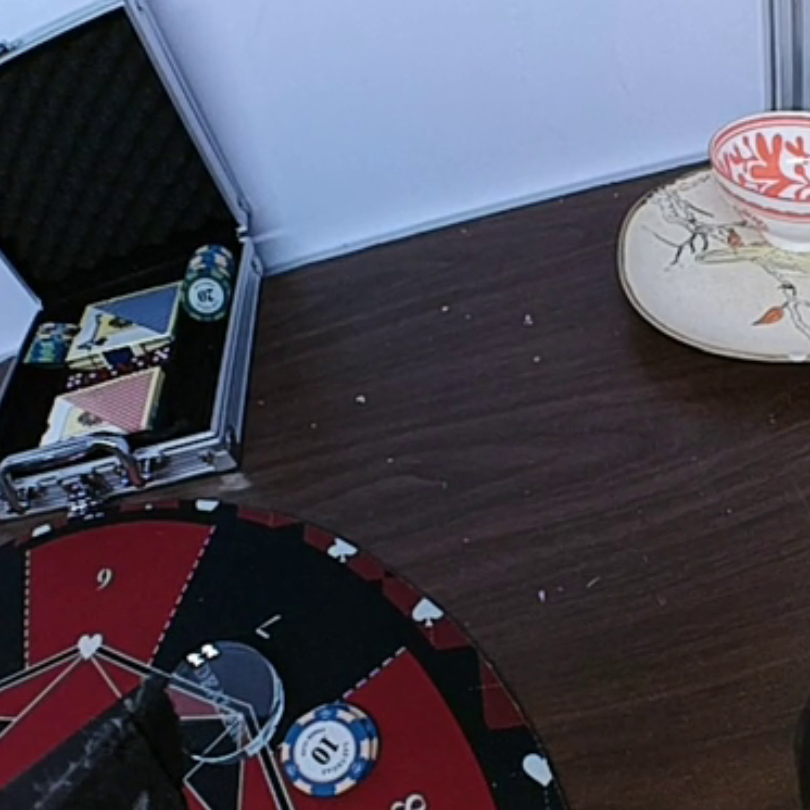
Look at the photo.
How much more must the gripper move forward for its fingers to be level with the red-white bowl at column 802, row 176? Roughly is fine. 398 millimetres
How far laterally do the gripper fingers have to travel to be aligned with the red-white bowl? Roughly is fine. 208 millimetres right
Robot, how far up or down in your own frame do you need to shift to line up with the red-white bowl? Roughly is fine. 5 millimetres up
